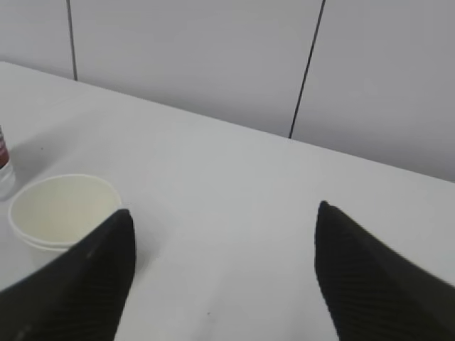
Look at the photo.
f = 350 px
In image coordinates, the gripper lies on the following side of the cup: right.
Decreasing the gripper's distance from the bottle requires a lateral move to the left.
